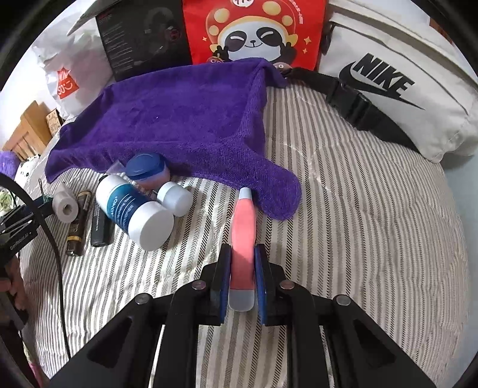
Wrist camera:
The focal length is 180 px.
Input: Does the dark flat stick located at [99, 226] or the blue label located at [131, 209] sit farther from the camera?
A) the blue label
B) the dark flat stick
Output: B)
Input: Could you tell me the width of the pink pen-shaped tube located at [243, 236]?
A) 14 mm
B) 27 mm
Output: A)
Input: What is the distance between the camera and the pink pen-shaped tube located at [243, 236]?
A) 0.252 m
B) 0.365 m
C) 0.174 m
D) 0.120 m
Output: D)
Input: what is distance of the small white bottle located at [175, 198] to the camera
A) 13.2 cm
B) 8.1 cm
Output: A)
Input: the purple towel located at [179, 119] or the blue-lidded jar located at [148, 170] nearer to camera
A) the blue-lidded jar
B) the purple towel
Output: A)
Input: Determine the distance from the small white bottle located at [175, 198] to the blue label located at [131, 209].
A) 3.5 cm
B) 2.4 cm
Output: A)
